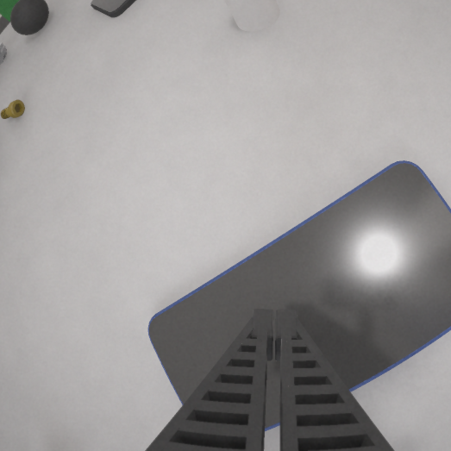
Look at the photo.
what's the in-plane offset to the point at column 373, row 173 from the tool tip's line
A rough figure will do.
Answer: Right by 0.05 m / up by 0.04 m.
The ball — how far ahead of the fingertips along the approach axis? A rough figure will do.
Answer: 0.24 m.
Using the camera on my hand, how far up or down is the bolt @ column 13, row 109 from where I point? A rough figure will do.
Answer: Up by 0.09 m.
The phone @ column 340, row 286, left or right of the fingertips, and how much? A rough figure will do.
Answer: Right by 0.03 m.
The point at column 45, row 83: offset from the fingertips, in the hand frame? A rough figure will do.
Answer: Left by 0.24 m / up by 0.12 m / forward by 0.19 m.
How far ahead of the fingertips is the phone @ column 340, row 286, measured along the gripper's pointing direction? A rough figure will do.
Answer: 0.02 m.
Compared with the jaws, is the bolt @ column 13, row 109 on the left or the right?
Answer: Left.
Estimate depth: the bolt @ column 13, row 109. A rough figure will do.
Answer: 0.24 m.
